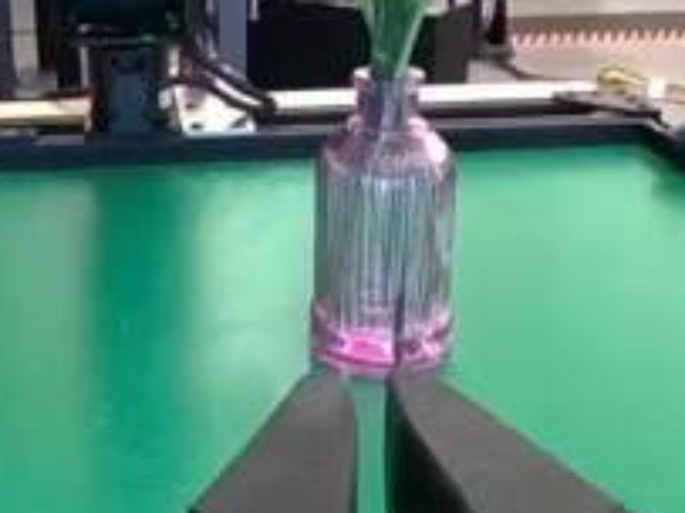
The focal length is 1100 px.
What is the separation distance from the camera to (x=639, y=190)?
714 millimetres

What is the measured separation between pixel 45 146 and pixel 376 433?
0.40m

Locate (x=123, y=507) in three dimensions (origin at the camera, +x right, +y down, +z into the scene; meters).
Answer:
(-0.081, 0.092, 0.397)

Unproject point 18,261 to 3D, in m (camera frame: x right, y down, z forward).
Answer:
(-0.182, 0.003, 0.599)

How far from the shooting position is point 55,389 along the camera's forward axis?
472 millimetres

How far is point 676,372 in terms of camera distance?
50.0cm

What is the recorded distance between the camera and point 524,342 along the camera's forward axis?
1.717 ft

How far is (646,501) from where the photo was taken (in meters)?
0.41

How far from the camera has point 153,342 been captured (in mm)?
514

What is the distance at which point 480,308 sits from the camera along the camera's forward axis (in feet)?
1.82

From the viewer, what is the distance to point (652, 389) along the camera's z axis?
48.7 centimetres

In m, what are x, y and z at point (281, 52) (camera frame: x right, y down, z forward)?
(-0.138, -0.446, 2.388)

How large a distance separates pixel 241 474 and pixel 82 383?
1.359 ft

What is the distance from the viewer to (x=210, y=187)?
2.332 feet

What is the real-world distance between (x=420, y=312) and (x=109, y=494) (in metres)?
0.16

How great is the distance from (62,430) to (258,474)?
0.38 metres
